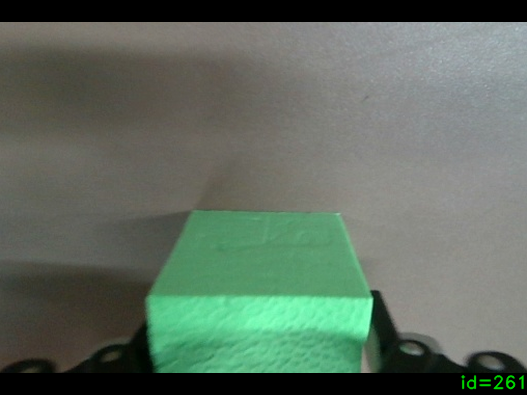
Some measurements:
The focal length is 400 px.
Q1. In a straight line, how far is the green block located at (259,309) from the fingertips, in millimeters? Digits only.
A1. 61

